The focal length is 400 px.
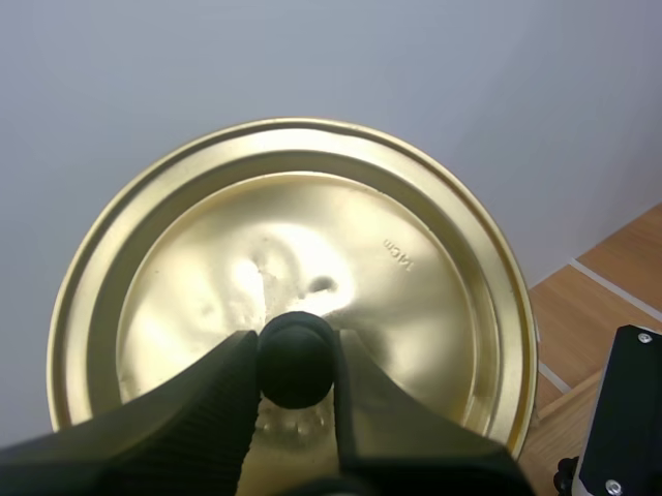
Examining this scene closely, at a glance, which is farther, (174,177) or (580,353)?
(580,353)

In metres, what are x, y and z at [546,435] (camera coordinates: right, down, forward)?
(0.239, 0.216, 0.456)

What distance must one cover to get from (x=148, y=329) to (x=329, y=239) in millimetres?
74

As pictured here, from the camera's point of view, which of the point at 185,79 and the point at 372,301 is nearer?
the point at 372,301

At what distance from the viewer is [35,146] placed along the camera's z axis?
0.243 meters

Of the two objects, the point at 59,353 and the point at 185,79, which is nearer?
the point at 59,353

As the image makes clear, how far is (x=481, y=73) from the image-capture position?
14.29 inches

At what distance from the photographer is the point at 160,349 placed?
145mm

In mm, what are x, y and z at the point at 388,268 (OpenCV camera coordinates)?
(18, 8, 146)

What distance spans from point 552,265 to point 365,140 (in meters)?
0.557

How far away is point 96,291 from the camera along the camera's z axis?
13.9cm

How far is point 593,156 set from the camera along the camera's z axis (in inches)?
19.85

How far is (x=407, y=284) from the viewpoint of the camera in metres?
0.145

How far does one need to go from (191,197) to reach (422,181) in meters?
0.083

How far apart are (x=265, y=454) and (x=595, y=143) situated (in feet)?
1.741

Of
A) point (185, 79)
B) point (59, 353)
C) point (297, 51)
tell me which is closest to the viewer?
point (59, 353)

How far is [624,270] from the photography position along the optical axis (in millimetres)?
582

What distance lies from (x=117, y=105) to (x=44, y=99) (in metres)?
0.037

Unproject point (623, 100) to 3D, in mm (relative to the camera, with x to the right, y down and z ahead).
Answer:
(338, -174, 473)

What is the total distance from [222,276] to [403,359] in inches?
2.79

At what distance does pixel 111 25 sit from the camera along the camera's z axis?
0.229 m

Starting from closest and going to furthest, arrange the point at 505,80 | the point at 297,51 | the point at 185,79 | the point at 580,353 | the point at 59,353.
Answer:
1. the point at 59,353
2. the point at 185,79
3. the point at 297,51
4. the point at 505,80
5. the point at 580,353

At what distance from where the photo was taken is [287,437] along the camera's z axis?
0.137 m
